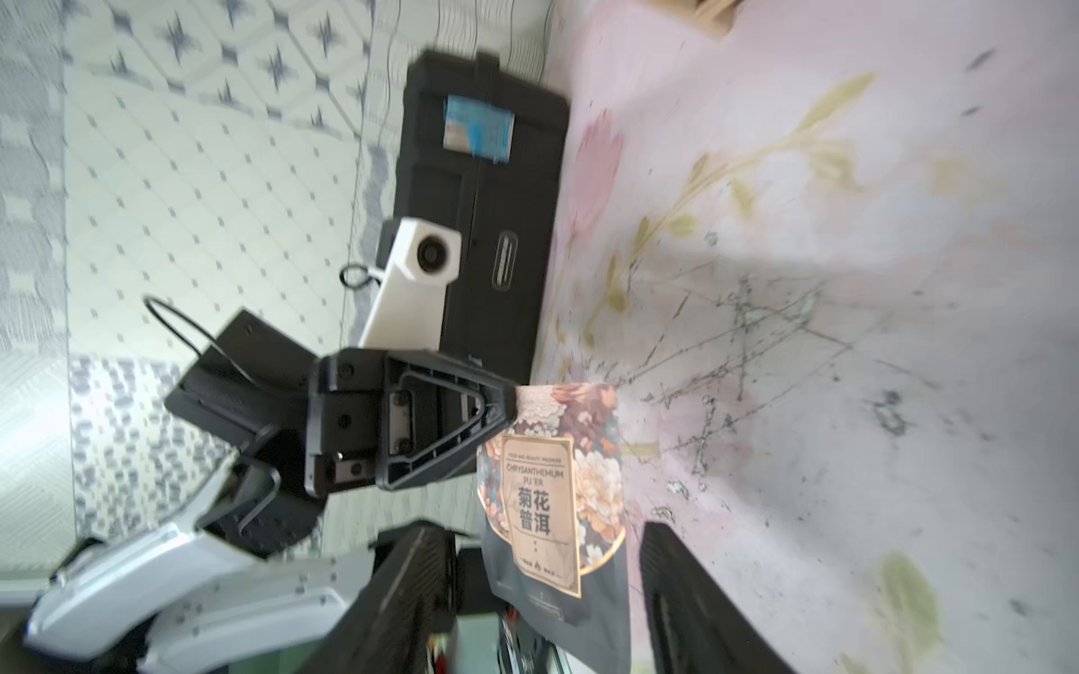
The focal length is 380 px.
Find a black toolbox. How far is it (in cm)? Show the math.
Location: (496, 202)
Endpoints: (395, 203), (553, 225)
Apparent size = √((553 - 395)² + (225 - 203)²) = 160 px
Actual size ≈ 17.5 cm
Distance from the camera = focal length × actual size / apparent size = 380 × 17.5 / 160 = 41.6 cm
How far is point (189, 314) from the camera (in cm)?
54.6
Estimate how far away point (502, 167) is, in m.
0.413
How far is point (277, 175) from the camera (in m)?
0.536
